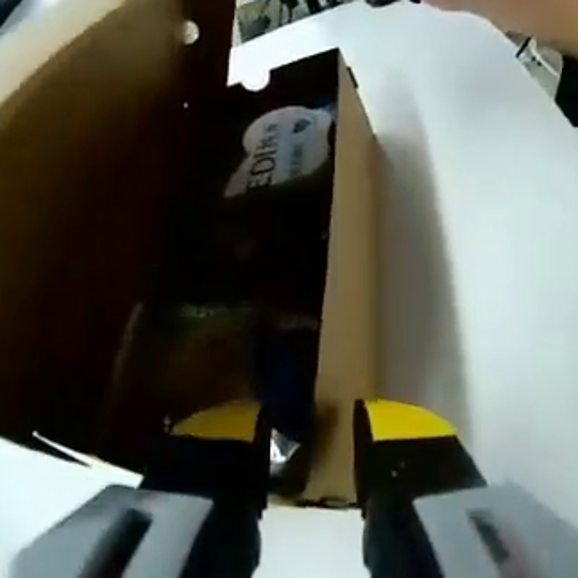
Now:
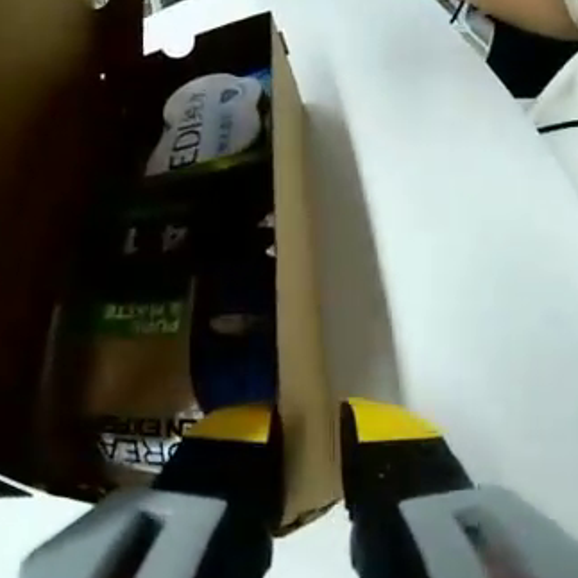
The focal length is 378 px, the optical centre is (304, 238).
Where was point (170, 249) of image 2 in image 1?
[243, 259]
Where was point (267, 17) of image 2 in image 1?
[335, 52]
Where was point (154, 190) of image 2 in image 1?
[232, 208]
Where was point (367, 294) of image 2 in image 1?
[426, 311]
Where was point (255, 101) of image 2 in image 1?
[325, 131]
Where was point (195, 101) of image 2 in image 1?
[271, 131]
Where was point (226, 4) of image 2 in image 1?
[301, 39]
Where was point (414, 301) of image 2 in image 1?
[469, 318]
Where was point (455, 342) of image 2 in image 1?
[505, 358]
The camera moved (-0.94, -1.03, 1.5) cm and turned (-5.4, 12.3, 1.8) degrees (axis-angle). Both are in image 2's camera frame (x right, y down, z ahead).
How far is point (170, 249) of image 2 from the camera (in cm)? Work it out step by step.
In image 1: (243, 259)
Lens distortion: small
Corrected for the turn = (243, 259) rotated by (5.4, -12.3, -1.8) degrees = (156, 227)
Shift in y = 227 - 249 = -22 px
Pixels from centre = 227 - 238 = -11 px
Depth = (focal length * move down - pixels from centre * move ahead) / shift = (378 * (-1.03) - (-11) * 1.5) / (-22) = (-389.34 - (-16.5)) / (-22) = -372.84 / (-22) = 16.9 cm
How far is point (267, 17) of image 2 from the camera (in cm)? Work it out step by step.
In image 1: (335, 52)
Lens distortion: too large to triangulate
Depth by eye ~ 23.5 cm
